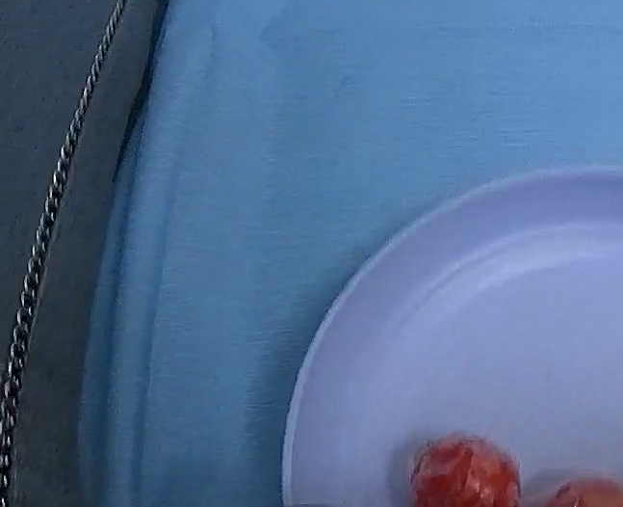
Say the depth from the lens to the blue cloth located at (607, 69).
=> Approx. 29 centimeters.
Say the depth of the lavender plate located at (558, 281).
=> Approx. 23 centimeters.
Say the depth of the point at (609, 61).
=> Approx. 29 centimeters.
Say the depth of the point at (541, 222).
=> Approx. 23 centimeters.
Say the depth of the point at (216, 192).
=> Approx. 28 centimeters.
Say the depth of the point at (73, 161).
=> Approx. 26 centimeters.
